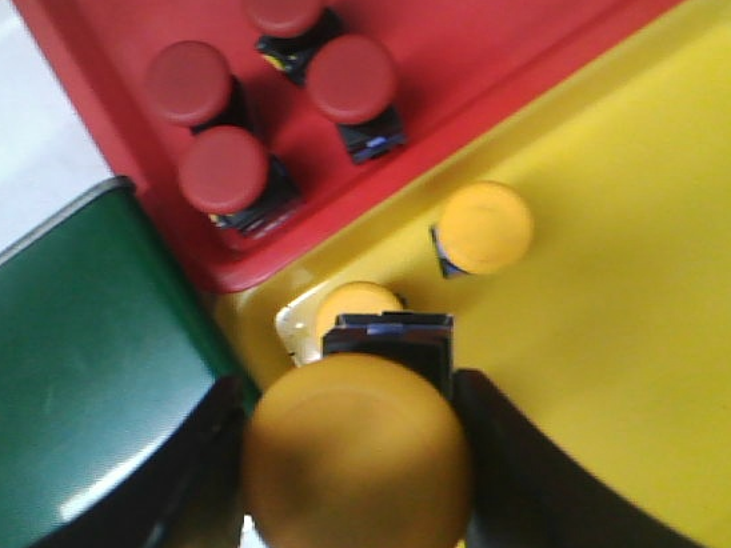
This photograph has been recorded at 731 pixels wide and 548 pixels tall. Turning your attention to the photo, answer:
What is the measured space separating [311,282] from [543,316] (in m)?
0.117

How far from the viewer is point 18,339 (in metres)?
0.281

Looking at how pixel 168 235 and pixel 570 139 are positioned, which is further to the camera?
pixel 570 139

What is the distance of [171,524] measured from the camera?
0.233 feet

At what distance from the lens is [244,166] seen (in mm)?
268

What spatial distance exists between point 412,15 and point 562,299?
0.167 metres

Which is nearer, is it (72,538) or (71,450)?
(72,538)

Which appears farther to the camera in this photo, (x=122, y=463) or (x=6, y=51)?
(x=6, y=51)

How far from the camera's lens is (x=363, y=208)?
0.309 metres

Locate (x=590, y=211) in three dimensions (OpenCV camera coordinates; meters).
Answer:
(0.112, -0.032, 0.333)

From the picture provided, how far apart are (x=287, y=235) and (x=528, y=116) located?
129 mm

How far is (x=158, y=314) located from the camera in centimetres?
27.7

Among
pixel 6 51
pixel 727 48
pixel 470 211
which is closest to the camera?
pixel 470 211

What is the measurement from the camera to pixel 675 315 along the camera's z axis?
0.325m

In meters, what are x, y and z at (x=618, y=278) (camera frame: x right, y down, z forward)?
(0.124, 0.002, 0.329)

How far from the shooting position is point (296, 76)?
0.322 metres

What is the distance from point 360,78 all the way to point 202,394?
14.6 cm

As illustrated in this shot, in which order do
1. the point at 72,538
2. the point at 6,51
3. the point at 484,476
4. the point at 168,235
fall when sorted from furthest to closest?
the point at 6,51 → the point at 168,235 → the point at 484,476 → the point at 72,538

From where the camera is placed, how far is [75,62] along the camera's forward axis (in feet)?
1.093

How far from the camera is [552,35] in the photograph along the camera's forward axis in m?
0.339

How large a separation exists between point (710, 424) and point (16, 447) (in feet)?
1.022

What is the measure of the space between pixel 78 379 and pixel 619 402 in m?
0.248

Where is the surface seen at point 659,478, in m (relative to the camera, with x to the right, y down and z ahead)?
(0.138, 0.096, 0.321)
